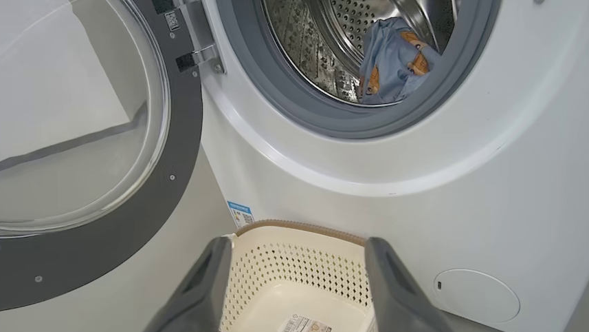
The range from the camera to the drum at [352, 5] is 64.3 centimeters.
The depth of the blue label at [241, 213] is 65.6 centimeters.
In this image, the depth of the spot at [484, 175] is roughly 33.7 centimeters.
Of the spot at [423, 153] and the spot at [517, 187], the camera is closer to the spot at [517, 187].
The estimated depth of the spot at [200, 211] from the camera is 87.9 centimeters.
